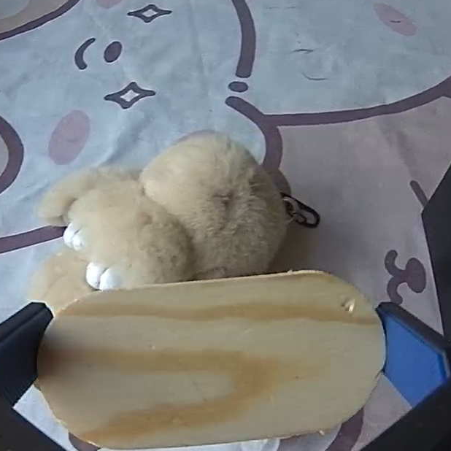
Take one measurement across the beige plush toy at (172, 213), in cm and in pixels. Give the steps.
Real span ≈ 11.7 cm
Edges: (64, 235), (279, 193)
Span in the image = √((279 − 64)² + (235 − 193)²) = 219 px
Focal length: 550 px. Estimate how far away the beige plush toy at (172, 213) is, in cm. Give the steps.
Depth = focal length × real span / span in the image = 550 × 11.7 / 219 = 29.4 cm
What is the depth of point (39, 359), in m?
0.128
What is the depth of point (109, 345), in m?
0.128
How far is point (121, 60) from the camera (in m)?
0.429
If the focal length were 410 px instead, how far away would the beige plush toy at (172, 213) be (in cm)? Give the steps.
Depth = focal length × real span / span in the image = 410 × 11.7 / 219 = 21.9 cm
